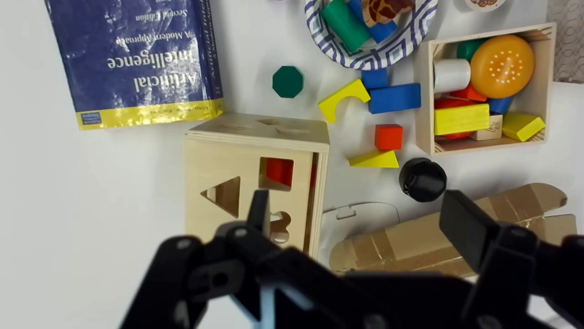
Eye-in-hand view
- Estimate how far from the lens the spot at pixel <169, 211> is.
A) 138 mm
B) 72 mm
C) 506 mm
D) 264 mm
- C
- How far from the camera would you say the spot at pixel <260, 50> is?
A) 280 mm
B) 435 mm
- B
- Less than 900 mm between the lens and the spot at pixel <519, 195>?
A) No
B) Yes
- B
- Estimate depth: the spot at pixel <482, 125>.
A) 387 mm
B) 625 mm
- A
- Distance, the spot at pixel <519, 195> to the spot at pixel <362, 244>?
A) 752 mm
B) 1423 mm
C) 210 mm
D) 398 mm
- C
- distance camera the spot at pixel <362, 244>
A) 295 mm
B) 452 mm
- B
